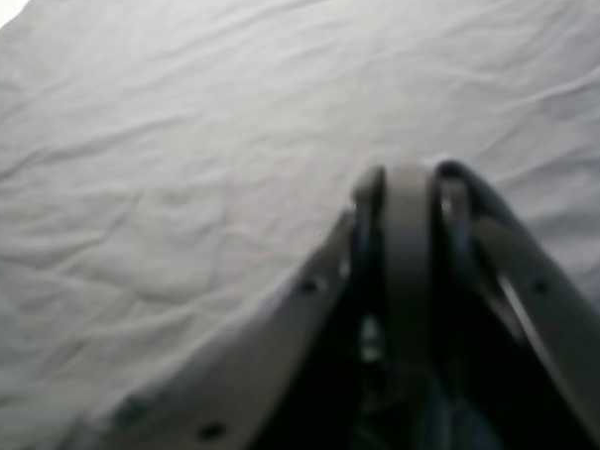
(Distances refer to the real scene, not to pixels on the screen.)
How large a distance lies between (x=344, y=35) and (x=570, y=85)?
0.16 meters

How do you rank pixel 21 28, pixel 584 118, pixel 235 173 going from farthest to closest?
1. pixel 21 28
2. pixel 235 173
3. pixel 584 118

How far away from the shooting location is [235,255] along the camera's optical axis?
10.79 inches

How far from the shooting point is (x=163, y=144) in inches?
14.25

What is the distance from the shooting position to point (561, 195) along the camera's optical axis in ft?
0.66

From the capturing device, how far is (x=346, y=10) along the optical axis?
0.36m

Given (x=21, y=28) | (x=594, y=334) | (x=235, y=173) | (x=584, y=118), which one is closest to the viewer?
(x=594, y=334)

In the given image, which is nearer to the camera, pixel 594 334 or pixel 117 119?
pixel 594 334

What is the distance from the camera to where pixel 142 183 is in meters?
0.35

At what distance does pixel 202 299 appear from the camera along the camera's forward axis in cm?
26.7

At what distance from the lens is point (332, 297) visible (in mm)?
82

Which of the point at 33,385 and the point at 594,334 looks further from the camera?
the point at 33,385

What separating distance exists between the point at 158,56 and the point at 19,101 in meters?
0.14

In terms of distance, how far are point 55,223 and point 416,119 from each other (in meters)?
0.23

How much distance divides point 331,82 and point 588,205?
0.17 m

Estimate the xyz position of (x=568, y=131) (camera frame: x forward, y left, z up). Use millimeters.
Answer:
(216, -115, 41)

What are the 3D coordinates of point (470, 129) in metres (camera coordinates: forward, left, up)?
(0.246, -0.080, 0.045)

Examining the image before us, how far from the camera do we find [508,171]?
221 millimetres

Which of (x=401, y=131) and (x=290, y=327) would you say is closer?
(x=290, y=327)

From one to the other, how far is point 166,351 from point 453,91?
183 mm

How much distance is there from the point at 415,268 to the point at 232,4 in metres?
0.40

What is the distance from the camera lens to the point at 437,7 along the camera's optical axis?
314 millimetres

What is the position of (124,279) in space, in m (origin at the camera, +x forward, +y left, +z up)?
(0.302, 0.086, -0.028)
